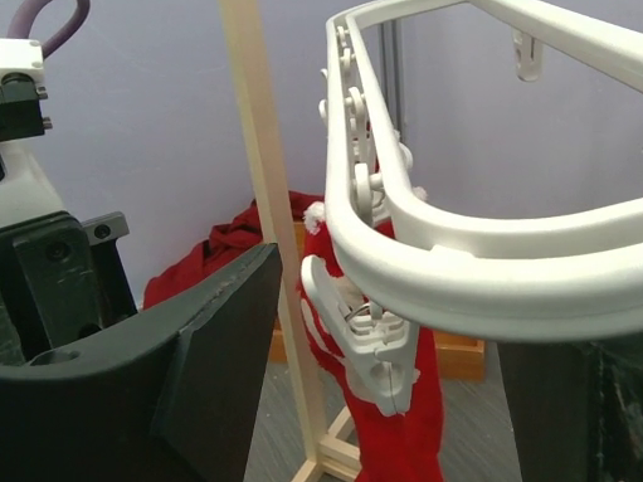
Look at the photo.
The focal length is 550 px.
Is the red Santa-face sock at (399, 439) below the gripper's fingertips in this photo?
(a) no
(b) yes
(b) yes
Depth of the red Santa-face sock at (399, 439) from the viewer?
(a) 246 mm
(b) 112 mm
(a) 246 mm
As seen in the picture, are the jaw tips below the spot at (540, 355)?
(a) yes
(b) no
(b) no
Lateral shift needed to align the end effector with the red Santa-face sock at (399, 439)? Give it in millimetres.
right by 7 mm
